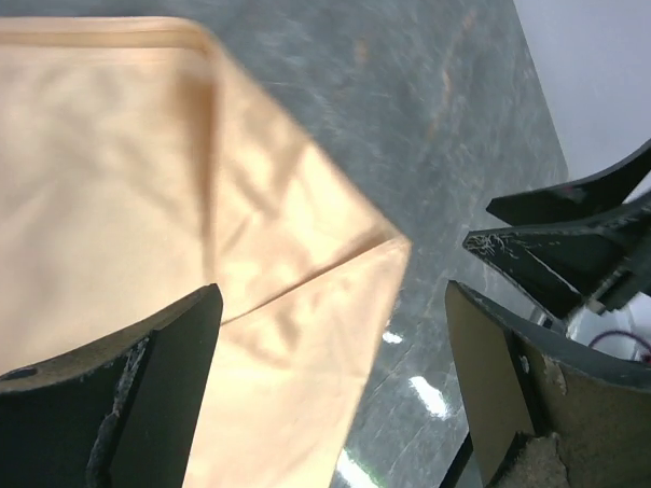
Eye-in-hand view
The depth of the spot at pixel 274,464 minus the depth of the spot at pixel 155,385 comes out to 0.189 metres.
The spot at pixel 114,245 sits 0.228 metres from the camera.
The distance from the camera to the spot at pixel 573,381 is 0.069 metres.
The estimated depth of the spot at pixel 514,81 from the camera is 0.480 metres.
The spot at pixel 359,47 has a depth from the camera of 0.333 metres.
Taking depth into account, the spot at pixel 35,120 and the spot at pixel 155,385 are 0.173 metres apart.
The distance of the spot at pixel 514,81 from the spot at pixel 114,245 is about 0.458 metres.
